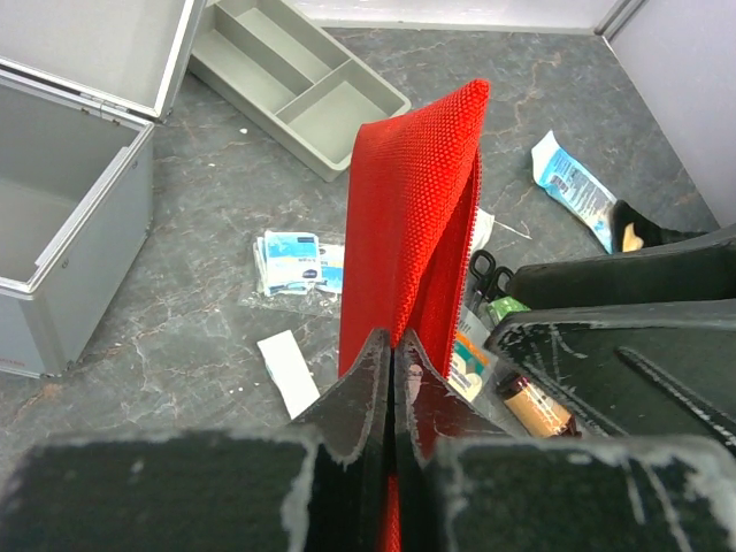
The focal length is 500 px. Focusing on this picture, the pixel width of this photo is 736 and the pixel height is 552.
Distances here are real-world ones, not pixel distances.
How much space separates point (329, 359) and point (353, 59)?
1.117ft

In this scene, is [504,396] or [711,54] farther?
[711,54]

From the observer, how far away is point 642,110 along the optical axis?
0.76 meters

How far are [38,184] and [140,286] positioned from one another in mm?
117

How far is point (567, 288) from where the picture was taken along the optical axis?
0.19 meters

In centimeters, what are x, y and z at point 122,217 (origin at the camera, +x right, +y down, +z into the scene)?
(-17.6, -4.2, 36.8)

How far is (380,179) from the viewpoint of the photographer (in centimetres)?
14.0

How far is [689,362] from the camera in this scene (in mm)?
126

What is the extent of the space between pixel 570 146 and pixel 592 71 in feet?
0.61

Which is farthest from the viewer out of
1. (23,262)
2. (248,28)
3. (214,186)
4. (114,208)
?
(248,28)

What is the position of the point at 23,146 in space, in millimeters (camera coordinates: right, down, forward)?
(-263, -99, 396)

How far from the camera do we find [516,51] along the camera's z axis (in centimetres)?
71.9

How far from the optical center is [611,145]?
69.5 cm

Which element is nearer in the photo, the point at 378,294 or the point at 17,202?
the point at 378,294

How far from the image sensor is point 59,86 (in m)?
0.36

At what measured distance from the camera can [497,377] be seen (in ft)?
1.60

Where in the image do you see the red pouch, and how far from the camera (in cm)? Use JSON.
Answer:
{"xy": [411, 230], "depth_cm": 12.1}

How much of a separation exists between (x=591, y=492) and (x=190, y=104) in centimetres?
56.1
